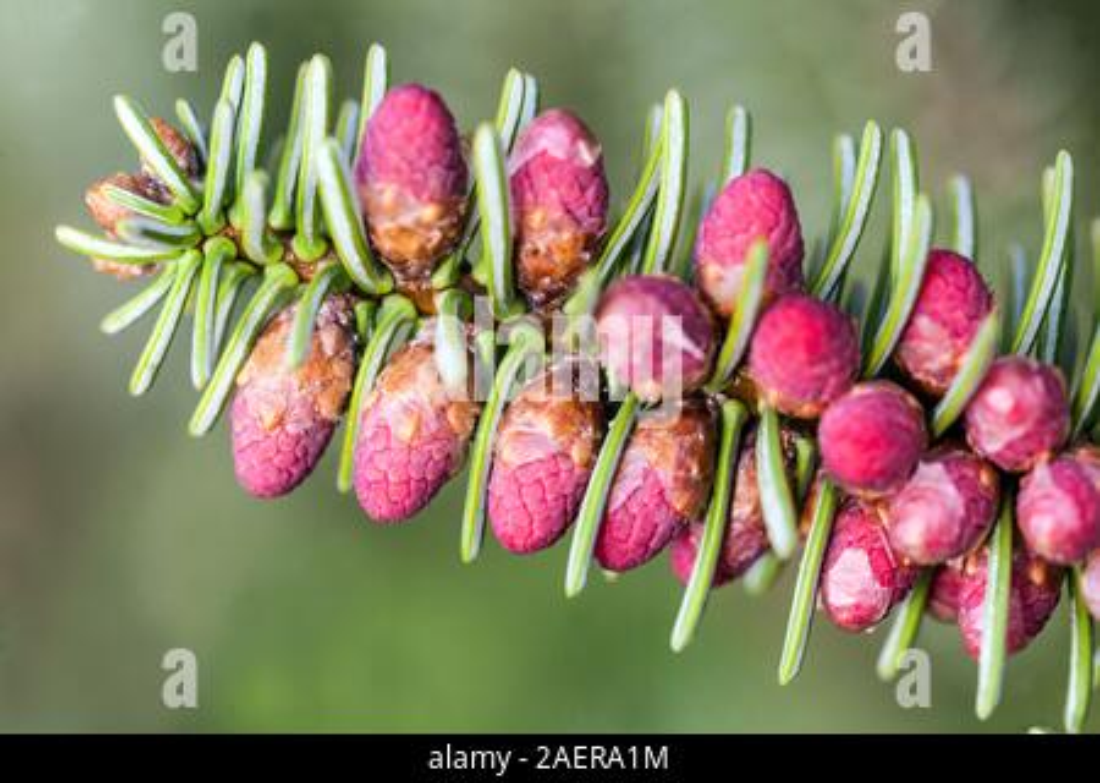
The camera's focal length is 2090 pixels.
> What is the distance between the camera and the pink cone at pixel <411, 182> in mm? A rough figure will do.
108 mm
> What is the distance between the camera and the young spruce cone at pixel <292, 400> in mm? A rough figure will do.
112 mm
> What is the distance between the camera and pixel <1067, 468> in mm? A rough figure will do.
105 mm
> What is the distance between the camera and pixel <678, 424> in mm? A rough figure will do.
111 mm
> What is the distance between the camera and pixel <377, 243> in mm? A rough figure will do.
111 mm
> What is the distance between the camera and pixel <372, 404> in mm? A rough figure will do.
112 mm
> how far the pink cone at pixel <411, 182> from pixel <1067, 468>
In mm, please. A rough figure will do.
36 mm
